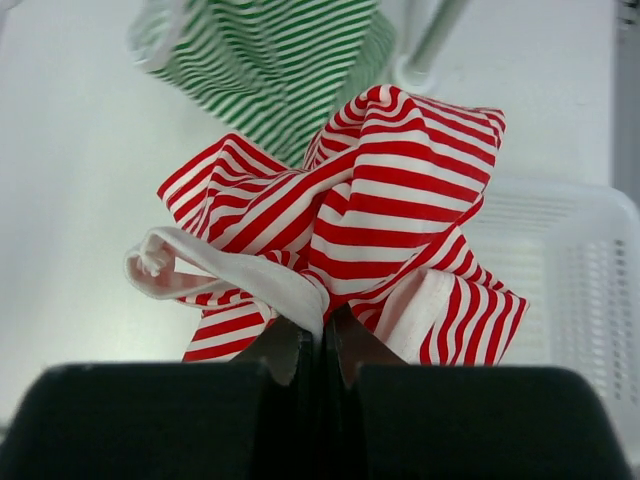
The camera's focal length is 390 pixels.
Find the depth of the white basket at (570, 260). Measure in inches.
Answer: 17.8 in.
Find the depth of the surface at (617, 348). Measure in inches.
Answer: 15.7 in.
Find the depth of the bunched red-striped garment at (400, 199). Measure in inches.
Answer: 5.0 in.
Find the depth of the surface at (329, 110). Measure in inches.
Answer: 17.3 in.
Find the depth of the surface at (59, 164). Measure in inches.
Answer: 17.2 in.
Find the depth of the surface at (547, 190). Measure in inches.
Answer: 15.3 in.
